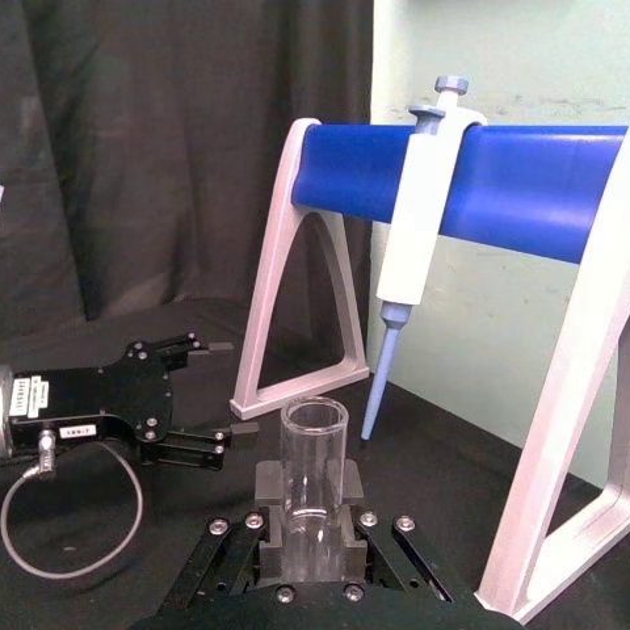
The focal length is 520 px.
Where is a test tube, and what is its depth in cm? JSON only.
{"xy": [313, 446], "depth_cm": 14.1}
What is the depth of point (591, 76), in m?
0.598
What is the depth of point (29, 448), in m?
0.318
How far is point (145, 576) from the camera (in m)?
0.341
